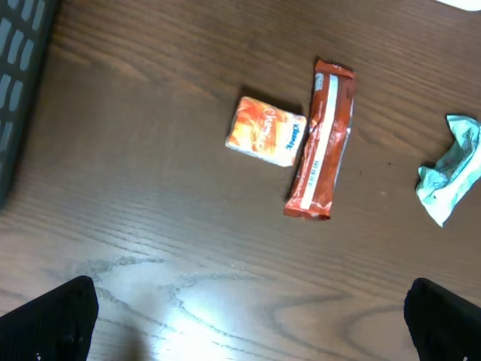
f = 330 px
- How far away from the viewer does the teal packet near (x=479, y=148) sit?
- About 37.7 cm.
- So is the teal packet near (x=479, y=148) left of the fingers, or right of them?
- Right.
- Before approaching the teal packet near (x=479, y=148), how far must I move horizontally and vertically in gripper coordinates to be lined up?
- 26.9 cm right; 6.0 cm down.
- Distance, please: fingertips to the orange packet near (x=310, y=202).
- About 26.2 cm.
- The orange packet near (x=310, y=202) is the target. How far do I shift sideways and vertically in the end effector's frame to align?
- 6.5 cm right; 10.1 cm down.
